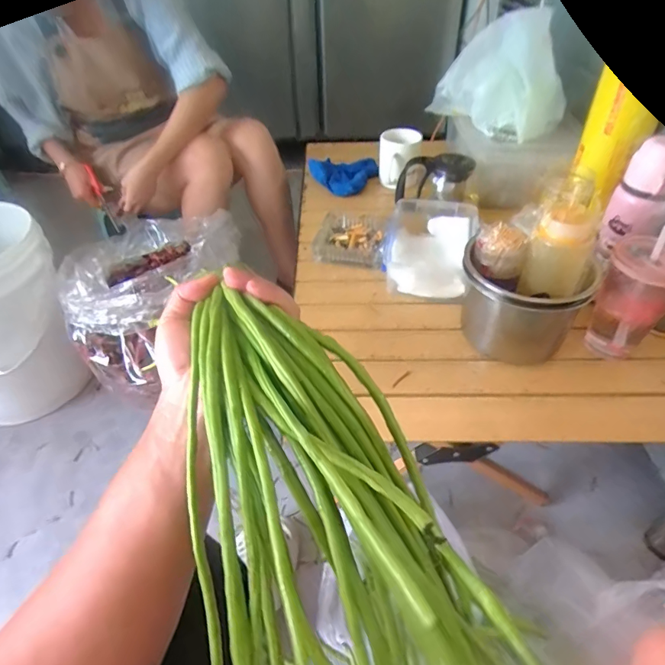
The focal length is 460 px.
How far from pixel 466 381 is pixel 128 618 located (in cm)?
45.2

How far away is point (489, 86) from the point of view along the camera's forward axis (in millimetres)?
826

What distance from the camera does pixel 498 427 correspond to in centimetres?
55.4

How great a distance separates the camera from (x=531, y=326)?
0.566 m

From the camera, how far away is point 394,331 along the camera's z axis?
658mm

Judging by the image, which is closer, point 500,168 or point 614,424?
point 614,424

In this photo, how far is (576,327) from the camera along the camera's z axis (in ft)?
2.069

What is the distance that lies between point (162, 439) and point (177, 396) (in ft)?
0.092

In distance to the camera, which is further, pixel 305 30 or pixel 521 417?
pixel 305 30

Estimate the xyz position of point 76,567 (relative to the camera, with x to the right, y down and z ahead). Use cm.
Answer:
(-14.7, 13.5, 26.9)

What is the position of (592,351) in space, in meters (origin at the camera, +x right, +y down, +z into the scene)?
(0.365, 0.027, 0.637)

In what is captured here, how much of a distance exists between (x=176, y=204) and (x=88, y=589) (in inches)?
38.87

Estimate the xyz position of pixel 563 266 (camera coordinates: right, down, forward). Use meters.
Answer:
(0.284, -0.082, 0.555)

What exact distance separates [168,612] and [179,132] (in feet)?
2.772

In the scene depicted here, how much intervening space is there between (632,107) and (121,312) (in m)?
0.844

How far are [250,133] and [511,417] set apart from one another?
74.1 cm

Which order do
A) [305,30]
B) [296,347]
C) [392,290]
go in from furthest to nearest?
[305,30], [392,290], [296,347]

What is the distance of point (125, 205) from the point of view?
98.0 cm

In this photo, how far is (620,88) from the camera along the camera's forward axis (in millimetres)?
658

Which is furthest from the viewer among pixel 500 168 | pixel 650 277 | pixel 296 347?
pixel 500 168

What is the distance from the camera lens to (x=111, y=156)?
3.379ft

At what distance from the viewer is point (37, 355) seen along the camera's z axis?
90.3cm
